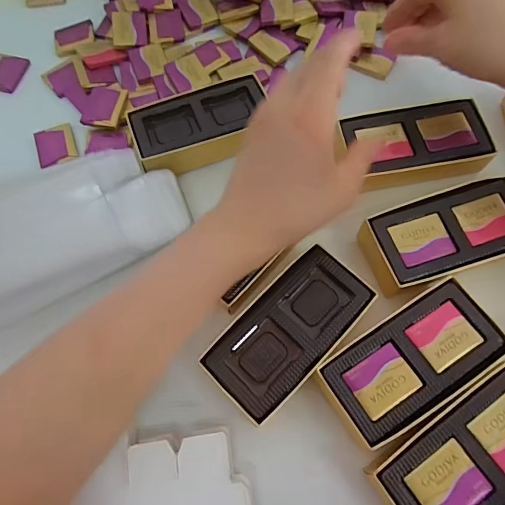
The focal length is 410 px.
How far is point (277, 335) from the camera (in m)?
0.26
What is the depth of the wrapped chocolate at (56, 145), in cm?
35.1
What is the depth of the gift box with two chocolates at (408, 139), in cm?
33.2
